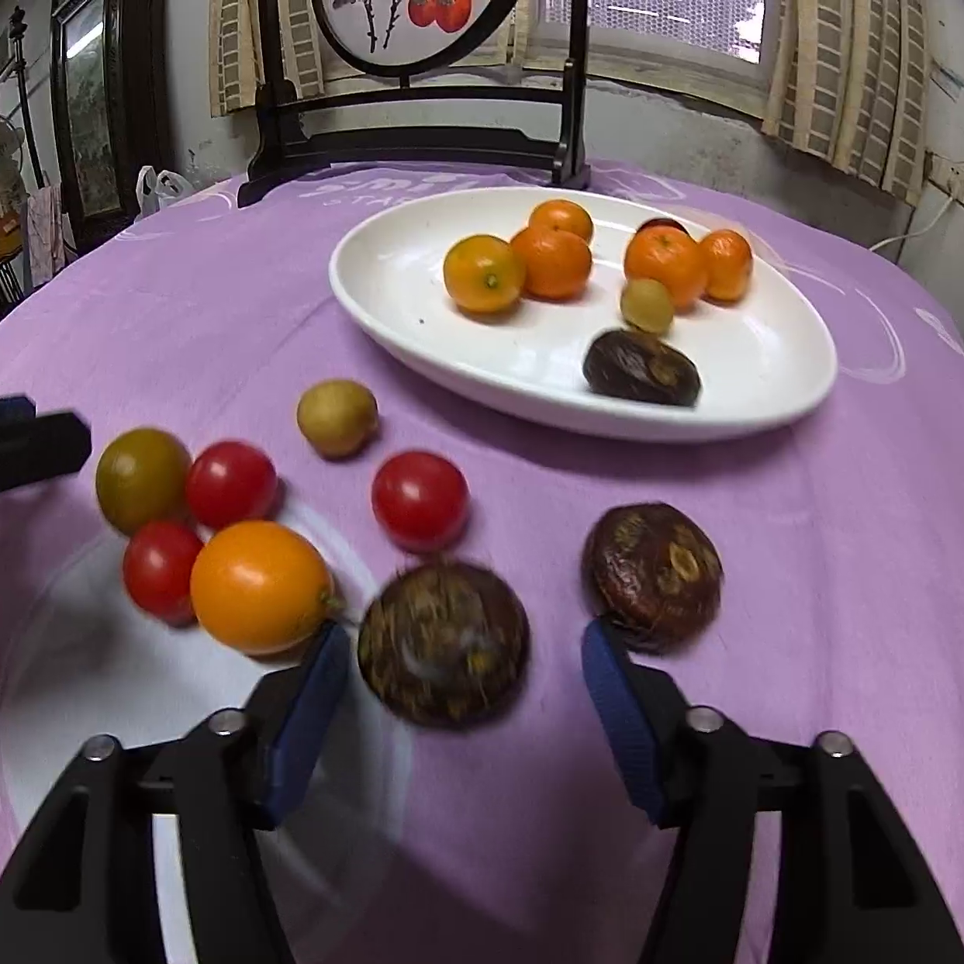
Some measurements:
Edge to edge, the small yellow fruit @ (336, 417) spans 27mm.
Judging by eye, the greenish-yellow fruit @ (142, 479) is 123mm from the camera.
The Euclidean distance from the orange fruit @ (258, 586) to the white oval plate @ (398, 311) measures 157mm.
